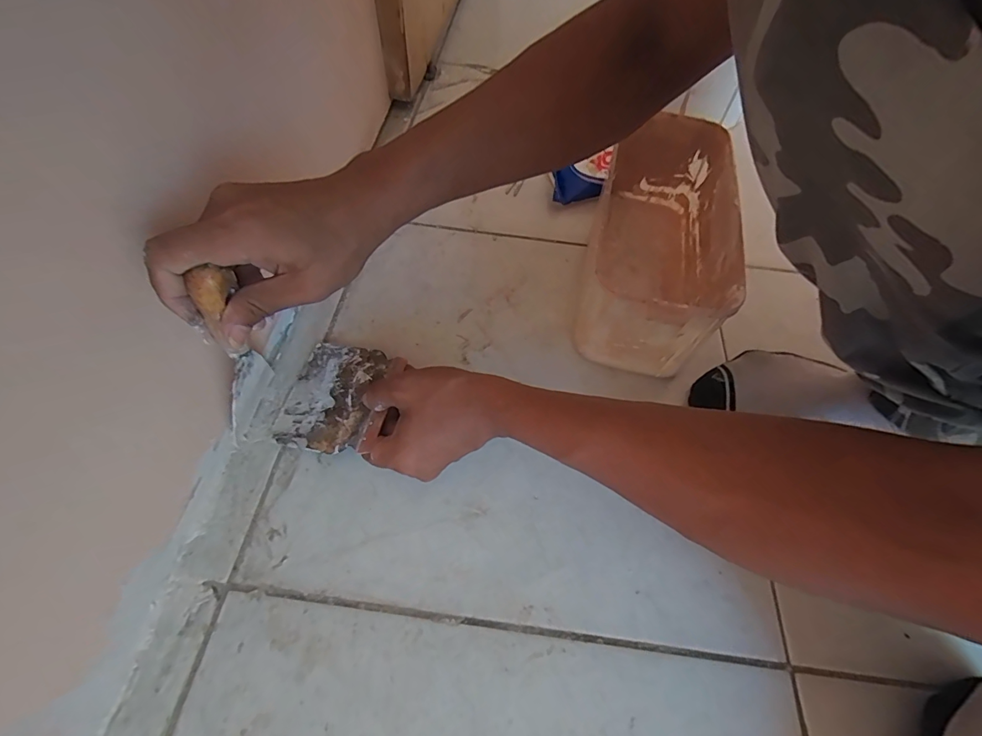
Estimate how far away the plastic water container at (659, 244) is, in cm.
45.4
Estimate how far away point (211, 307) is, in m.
0.30
